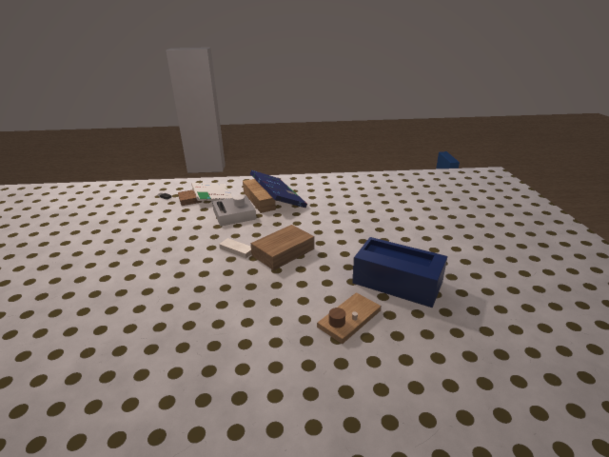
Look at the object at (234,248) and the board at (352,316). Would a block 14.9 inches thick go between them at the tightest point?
Nope.
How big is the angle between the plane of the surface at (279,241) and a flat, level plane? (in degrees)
0 deg.
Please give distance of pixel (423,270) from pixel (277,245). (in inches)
9.8 inches.
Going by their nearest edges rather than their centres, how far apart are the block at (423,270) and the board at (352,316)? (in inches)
1.2 inches.
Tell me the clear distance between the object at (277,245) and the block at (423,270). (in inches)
4.0 inches.
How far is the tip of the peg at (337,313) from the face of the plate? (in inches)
0.6 inches.
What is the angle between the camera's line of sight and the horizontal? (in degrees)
30 deg.
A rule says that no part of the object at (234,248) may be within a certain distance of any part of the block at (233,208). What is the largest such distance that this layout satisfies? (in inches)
2.8 inches.
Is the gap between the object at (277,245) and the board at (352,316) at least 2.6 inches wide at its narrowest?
Yep.
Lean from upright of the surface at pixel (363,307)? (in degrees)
90 deg.
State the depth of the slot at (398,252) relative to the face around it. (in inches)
0.4 inches.
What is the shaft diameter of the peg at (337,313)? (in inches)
0.9 inches.
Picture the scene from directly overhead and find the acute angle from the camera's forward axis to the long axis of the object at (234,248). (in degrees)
57 deg.
